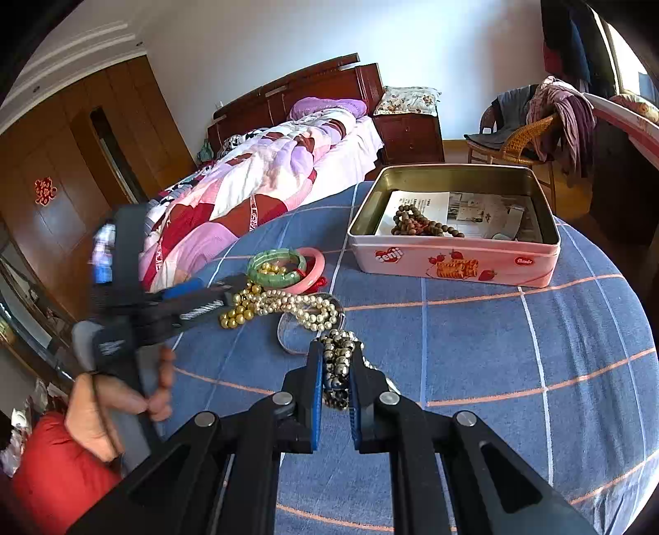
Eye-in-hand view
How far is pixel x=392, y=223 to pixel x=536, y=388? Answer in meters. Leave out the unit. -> 0.228
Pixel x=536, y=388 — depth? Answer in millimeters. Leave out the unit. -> 118
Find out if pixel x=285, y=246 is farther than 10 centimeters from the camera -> Yes.
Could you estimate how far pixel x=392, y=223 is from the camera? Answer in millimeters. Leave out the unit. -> 284
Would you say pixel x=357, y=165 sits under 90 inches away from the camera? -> Yes.
